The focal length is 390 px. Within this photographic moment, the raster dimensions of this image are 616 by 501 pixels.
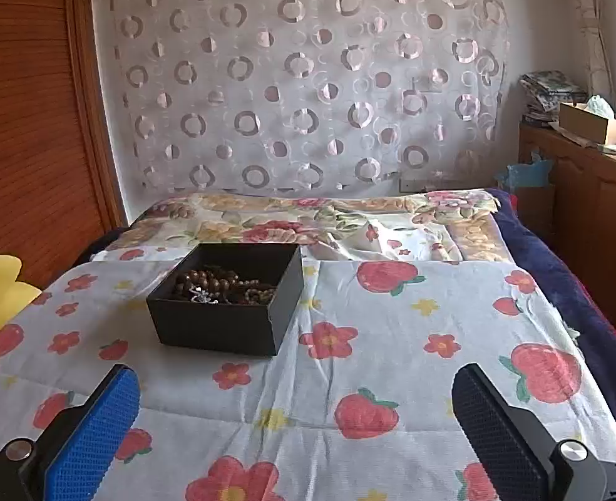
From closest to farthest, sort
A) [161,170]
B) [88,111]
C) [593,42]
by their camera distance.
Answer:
[88,111], [593,42], [161,170]

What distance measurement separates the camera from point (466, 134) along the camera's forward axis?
1.993 meters

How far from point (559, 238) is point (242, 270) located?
68.81 inches

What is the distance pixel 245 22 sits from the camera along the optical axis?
72.04 inches

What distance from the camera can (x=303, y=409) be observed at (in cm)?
28.3

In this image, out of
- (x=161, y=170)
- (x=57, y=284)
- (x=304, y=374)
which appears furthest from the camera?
(x=161, y=170)

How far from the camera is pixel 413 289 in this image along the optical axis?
1.405 feet

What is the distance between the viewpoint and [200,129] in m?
2.115

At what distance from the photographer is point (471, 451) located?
228mm

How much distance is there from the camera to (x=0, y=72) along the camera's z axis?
74.0 centimetres

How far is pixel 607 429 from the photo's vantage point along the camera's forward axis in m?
0.211

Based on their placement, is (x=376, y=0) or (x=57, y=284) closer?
(x=57, y=284)

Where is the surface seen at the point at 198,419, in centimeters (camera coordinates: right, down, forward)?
(-8.7, 13.4, 27.6)

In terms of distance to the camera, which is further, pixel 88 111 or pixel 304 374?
pixel 88 111

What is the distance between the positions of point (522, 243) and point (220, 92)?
68.05 inches

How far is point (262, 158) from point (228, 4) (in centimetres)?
93.4

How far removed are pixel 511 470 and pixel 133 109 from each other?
96.79 inches

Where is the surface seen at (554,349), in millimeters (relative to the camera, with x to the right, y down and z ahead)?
(238, 93, 307)

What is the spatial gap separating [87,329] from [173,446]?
0.221 metres

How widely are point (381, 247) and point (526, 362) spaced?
2.599ft

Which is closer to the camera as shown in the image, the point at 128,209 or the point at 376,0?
the point at 376,0

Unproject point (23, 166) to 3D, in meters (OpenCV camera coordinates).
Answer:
(-0.836, -0.255, 0.891)

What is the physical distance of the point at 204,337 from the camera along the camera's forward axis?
34.7cm
